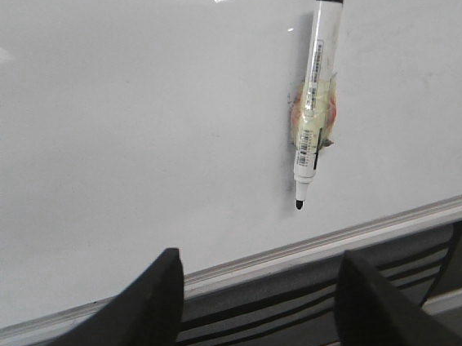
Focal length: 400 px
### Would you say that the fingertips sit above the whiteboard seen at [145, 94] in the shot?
no

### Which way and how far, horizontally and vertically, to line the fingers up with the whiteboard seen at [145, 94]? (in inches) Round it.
left by 3 / up by 1

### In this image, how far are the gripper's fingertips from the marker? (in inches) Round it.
6

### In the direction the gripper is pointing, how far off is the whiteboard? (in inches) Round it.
6

